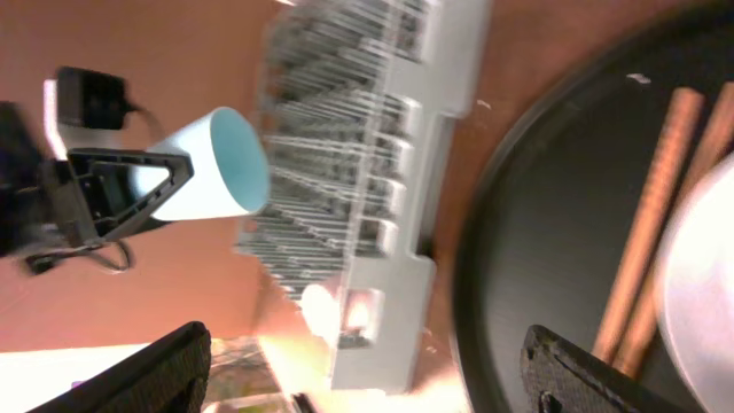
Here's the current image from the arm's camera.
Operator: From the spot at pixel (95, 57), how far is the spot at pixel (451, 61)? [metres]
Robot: roughly 0.695 m
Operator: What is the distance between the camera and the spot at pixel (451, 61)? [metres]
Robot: roughly 0.366 m
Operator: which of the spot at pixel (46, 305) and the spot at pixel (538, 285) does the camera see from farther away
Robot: the spot at pixel (46, 305)
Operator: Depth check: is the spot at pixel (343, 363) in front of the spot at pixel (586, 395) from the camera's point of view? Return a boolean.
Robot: false
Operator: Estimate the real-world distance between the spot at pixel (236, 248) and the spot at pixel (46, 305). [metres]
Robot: roughly 0.390 m
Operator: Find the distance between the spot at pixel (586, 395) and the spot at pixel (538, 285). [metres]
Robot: roughly 0.247 m
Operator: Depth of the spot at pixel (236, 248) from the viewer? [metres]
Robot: roughly 0.778 m
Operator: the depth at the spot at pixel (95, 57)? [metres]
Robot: roughly 0.699 m
